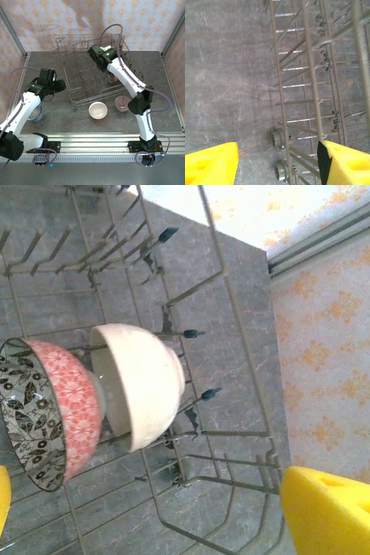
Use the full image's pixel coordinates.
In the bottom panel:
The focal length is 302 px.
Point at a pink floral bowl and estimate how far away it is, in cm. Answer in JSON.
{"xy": [62, 416], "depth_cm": 18.2}
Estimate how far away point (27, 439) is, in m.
0.268
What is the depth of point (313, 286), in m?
0.569
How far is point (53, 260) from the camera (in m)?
0.355
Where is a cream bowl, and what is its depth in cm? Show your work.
Position in the image: (146, 382)
Edges: (125, 324), (157, 438)
Span in pixels = √((157 − 125)² + (438 − 324)²) = 118 px
Physical span ≈ 9.9 cm
Depth = focal length × physical span / span in pixels = 302 × 9.9 / 118 = 25.3 cm
